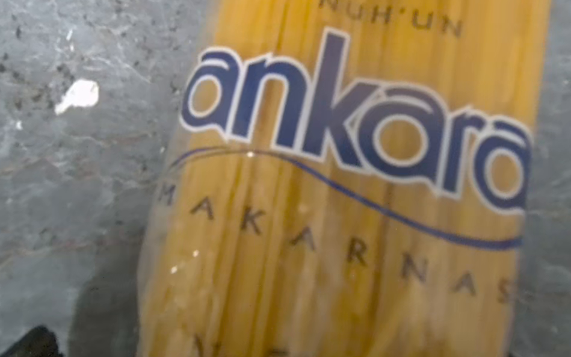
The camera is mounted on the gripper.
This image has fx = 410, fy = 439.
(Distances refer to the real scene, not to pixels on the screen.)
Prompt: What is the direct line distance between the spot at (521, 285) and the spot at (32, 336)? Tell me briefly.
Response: Approximately 114 mm.

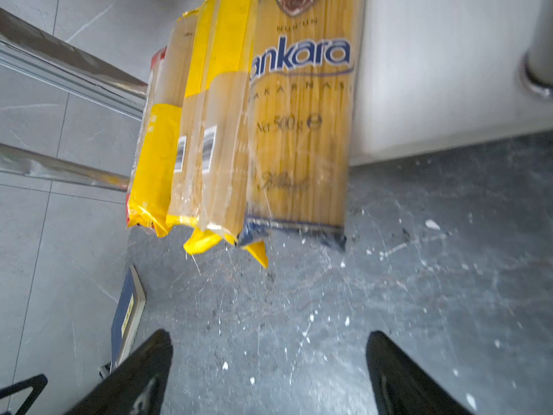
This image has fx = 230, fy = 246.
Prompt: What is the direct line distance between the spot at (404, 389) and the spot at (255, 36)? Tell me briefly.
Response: Approximately 208 mm.

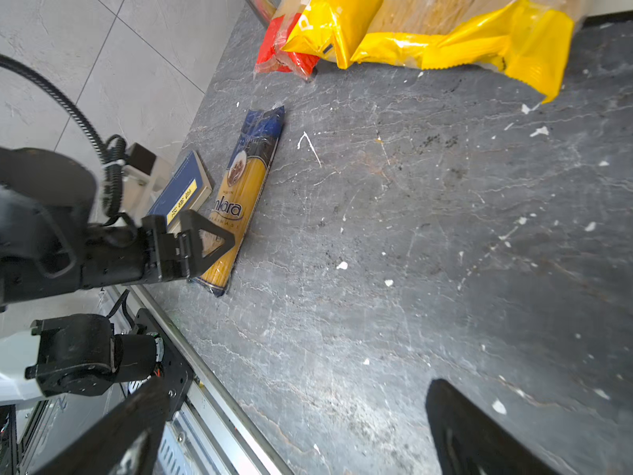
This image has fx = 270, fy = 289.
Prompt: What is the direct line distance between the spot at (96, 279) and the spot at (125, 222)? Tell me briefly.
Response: Approximately 57 mm.

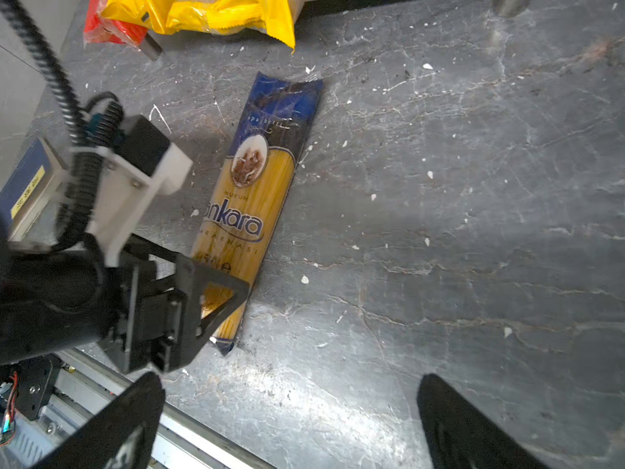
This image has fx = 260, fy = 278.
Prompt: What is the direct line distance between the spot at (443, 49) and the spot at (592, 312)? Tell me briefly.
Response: Approximately 235 mm.

